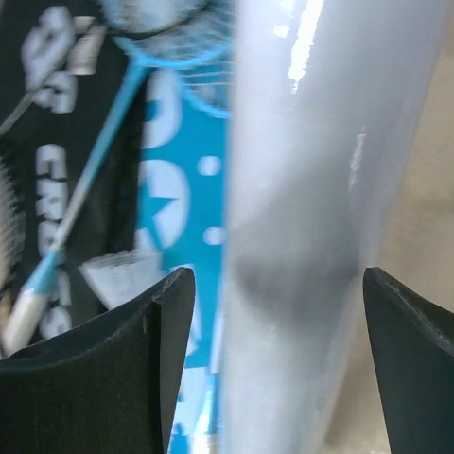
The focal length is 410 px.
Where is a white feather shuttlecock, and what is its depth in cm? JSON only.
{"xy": [123, 273], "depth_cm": 33.8}
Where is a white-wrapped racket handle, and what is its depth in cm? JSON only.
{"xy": [31, 302], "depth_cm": 41.3}
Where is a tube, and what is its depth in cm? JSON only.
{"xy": [335, 57], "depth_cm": 12.6}
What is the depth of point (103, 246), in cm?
39.5
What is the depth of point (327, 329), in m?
0.163
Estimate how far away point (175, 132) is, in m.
0.376
